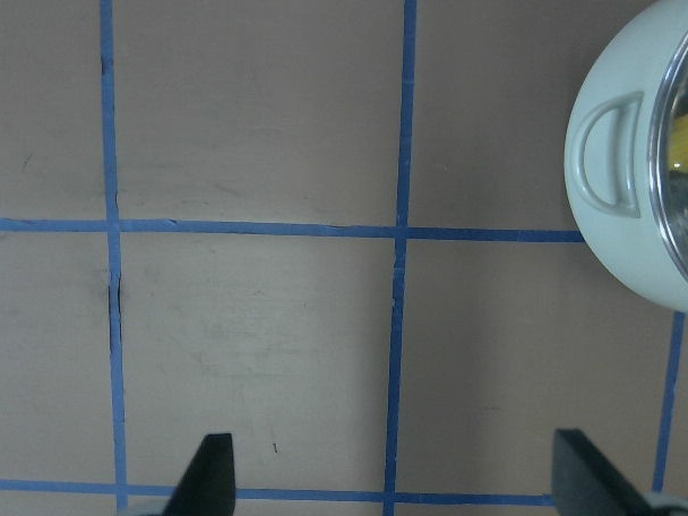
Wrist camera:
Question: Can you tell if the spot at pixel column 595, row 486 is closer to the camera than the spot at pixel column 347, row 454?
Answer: yes

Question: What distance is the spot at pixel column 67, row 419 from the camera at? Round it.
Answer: 0.46 m

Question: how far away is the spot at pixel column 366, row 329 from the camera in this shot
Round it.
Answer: 0.44 m

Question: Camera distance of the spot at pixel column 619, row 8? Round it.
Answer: 0.40 m

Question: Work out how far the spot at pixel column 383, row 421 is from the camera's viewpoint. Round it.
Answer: 0.46 m

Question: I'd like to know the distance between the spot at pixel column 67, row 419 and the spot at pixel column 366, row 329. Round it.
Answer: 0.27 m

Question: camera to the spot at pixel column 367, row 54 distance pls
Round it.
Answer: 0.41 m

